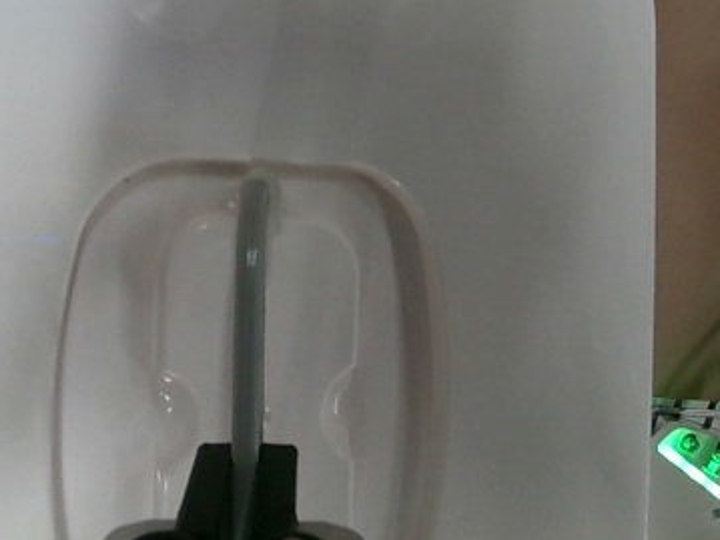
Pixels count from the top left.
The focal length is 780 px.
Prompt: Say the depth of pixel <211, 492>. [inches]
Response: 5.6 inches.

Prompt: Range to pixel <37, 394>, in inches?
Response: 7.4 inches.

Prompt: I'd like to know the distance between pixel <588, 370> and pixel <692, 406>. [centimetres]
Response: 58.0 centimetres.

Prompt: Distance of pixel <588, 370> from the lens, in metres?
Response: 0.225 metres.

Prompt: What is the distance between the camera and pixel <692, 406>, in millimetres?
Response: 746 millimetres.

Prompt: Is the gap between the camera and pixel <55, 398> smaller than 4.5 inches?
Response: No.

